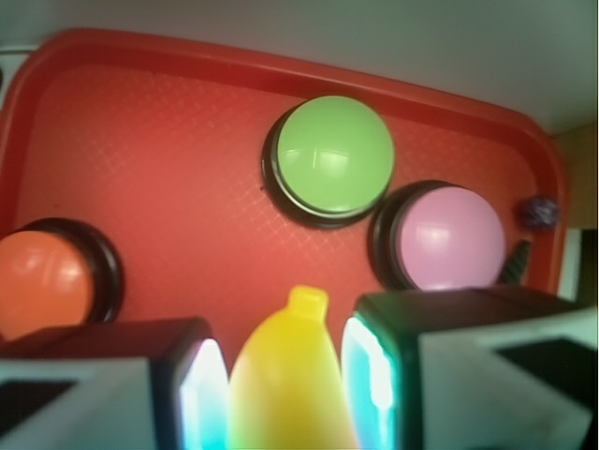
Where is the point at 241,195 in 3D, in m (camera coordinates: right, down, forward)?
(-0.028, -0.023, 0.207)

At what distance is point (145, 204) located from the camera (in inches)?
7.96

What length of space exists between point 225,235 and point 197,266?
27 millimetres

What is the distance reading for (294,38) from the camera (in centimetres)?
18.4

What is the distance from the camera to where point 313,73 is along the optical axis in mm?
201

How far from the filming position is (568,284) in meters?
0.225

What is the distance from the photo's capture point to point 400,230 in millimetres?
182

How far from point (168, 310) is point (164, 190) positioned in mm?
79

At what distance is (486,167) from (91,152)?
28.0cm

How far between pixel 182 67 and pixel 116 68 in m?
0.048

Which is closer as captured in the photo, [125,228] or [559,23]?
[559,23]

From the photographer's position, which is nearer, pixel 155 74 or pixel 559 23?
pixel 559 23

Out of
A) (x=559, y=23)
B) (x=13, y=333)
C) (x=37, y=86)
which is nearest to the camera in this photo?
(x=559, y=23)

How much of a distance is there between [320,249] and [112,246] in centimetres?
13.8

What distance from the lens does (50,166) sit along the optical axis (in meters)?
0.199

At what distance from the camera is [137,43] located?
7.59 inches

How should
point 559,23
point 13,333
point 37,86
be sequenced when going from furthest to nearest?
1. point 37,86
2. point 13,333
3. point 559,23

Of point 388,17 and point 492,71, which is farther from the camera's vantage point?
point 492,71

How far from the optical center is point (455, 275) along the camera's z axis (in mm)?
183

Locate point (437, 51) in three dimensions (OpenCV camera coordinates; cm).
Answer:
(9.0, -10.5, 17.4)

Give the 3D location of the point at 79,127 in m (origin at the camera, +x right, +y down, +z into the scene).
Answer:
(-0.139, -0.069, 0.201)

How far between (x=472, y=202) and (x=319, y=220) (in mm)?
94

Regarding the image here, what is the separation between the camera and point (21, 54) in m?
0.205
